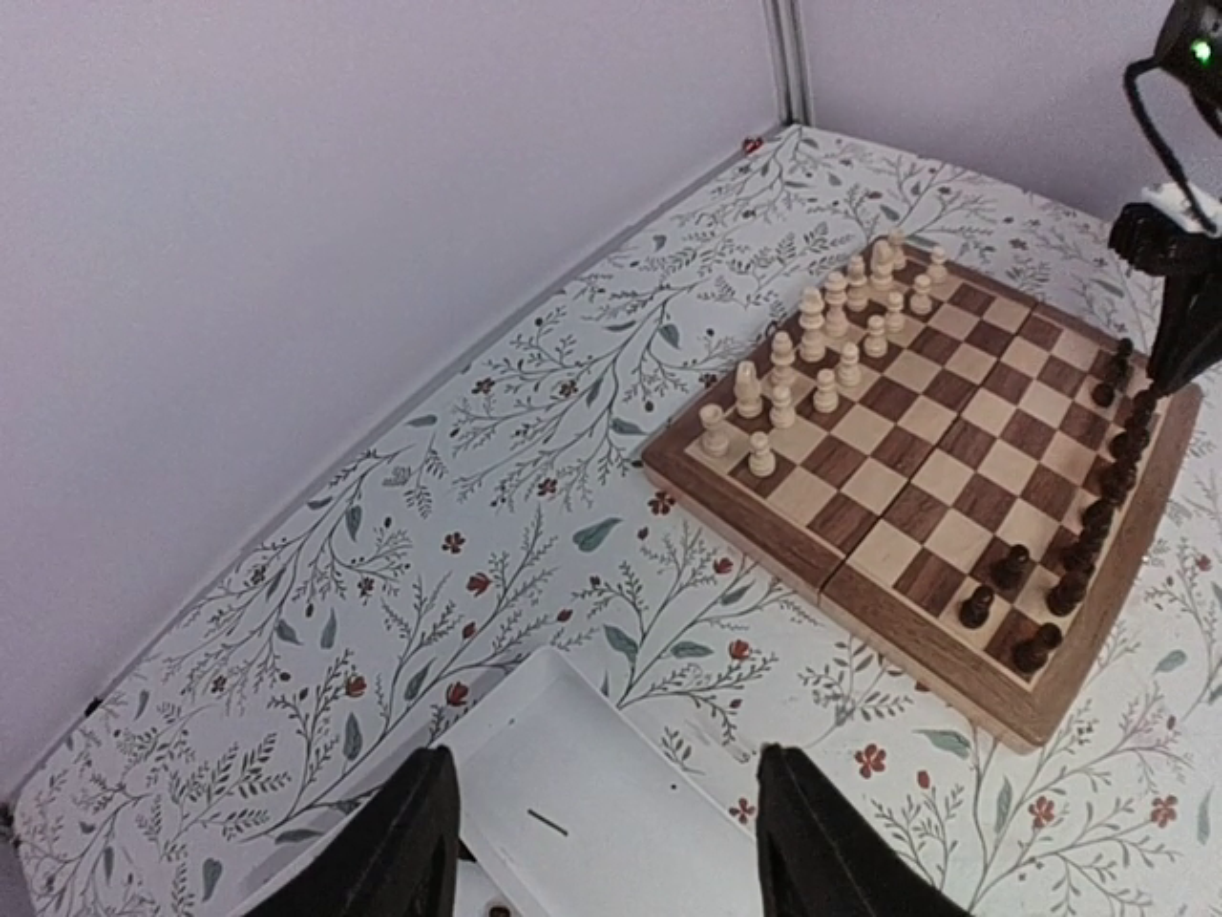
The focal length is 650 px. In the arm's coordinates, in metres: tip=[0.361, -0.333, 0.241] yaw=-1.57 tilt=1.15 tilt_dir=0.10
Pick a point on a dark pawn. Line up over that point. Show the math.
Dark pawn: at (974, 612)
Spot straight below the gripper: (719, 861)
Error right in the image: about 0.137 m
Error up in the image: about 0.096 m
Image right, in the arm's axes = (cos(yaw), sin(yaw)) = (cos(-1.57), sin(-1.57)) = (0.001, -1.000)
Image up, in the arm's axes = (-sin(yaw), cos(yaw)) = (1.000, 0.001)
Move = error right * image right + error up * image up = 0.137 * (0.001, -1.000) + 0.096 * (1.000, 0.001) = (0.096, -0.137) m
Target = tip + move = (0.361, -0.333) + (0.096, -0.137) = (0.457, -0.470) m
Distance to move = sqrt(0.096^2 + (-0.137)^2) = 0.167 m
Lined up before the move (within 0.02 m)? 0.167 >= 0.02, so no
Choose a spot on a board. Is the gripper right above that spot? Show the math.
Board: at (965, 449)
Spot straight below the gripper: (719, 861)
Error right in the image: about 0.168 m
Error up in the image: about 0.201 m
Image right, in the arm's axes = (cos(yaw), sin(yaw)) = (cos(-1.57), sin(-1.57)) = (0.001, -1.000)
Image up, in the arm's axes = (-sin(yaw), cos(yaw)) = (1.000, 0.001)
Move = error right * image right + error up * image up = 0.168 * (0.001, -1.000) + 0.201 * (1.000, 0.001) = (0.201, -0.168) m
Target = tip + move = (0.361, -0.333) + (0.201, -0.168) = (0.562, -0.501) m
Distance to move = sqrt(0.201^2 + (-0.168)^2) = 0.262 m
Lined up (within 0.02 m)? 0.262 >= 0.02, so no
